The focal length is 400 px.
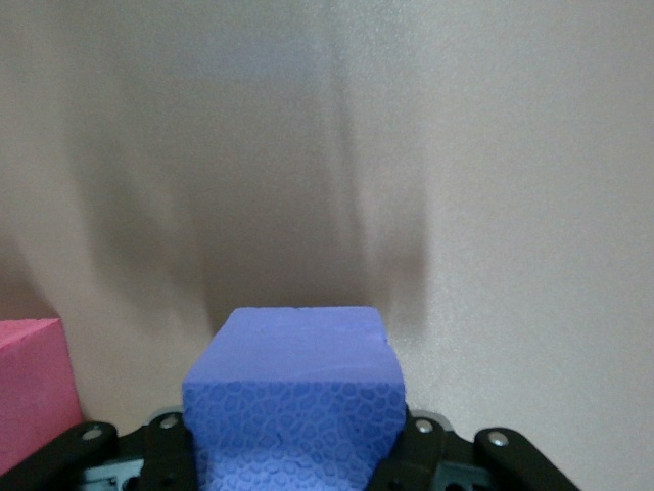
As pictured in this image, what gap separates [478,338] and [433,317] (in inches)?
0.87

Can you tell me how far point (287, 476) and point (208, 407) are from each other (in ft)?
0.09

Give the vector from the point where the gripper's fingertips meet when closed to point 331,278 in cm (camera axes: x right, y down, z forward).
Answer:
(1.1, -5.0, 0.6)

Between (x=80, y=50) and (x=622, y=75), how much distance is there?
0.21 meters

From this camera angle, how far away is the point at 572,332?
0.17 meters

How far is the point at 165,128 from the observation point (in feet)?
0.53

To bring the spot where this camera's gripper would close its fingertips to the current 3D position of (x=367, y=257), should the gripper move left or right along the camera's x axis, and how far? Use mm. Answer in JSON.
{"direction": "right", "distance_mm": 26}

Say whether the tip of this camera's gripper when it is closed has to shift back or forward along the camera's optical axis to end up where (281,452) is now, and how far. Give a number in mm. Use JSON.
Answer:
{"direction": "back", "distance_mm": 59}

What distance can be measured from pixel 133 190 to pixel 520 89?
0.535ft

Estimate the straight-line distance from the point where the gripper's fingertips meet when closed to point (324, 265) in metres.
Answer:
0.06

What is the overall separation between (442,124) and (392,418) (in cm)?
11.2

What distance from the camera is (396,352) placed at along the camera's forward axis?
0.574 ft

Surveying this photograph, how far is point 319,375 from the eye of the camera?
105mm

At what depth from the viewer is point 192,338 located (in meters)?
0.18

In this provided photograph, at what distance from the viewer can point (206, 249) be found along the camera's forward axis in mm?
171

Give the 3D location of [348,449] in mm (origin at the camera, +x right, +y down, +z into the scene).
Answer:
(5, 53, 105)

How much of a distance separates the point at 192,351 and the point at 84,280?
0.188 feet

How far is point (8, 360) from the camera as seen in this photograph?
0.514ft

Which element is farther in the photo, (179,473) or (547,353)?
(547,353)

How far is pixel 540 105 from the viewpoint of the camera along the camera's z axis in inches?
6.09

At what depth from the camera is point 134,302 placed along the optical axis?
0.18m

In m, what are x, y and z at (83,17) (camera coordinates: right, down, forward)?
(-0.097, -0.091, 0.155)

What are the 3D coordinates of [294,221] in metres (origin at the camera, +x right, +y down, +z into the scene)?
(-0.015, -0.012, 0.167)

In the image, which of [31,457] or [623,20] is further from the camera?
[623,20]
